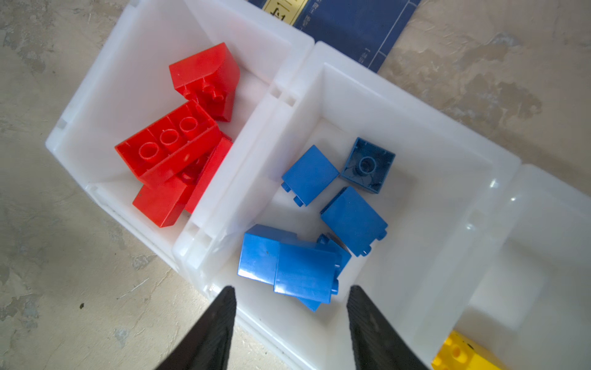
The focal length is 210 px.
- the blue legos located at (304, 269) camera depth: 141 mm
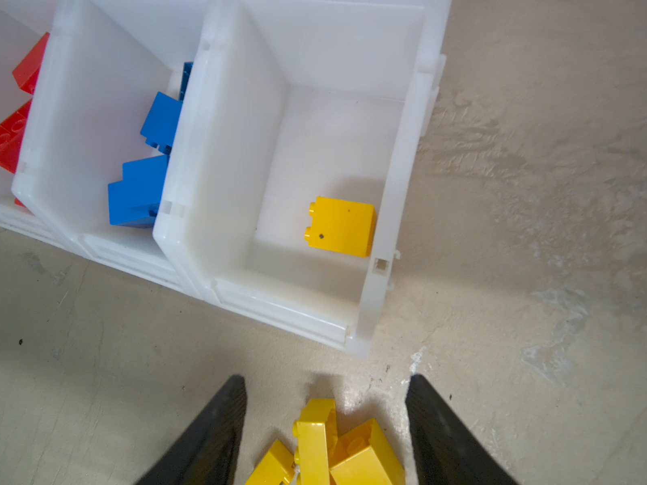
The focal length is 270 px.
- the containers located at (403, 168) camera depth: 125 mm
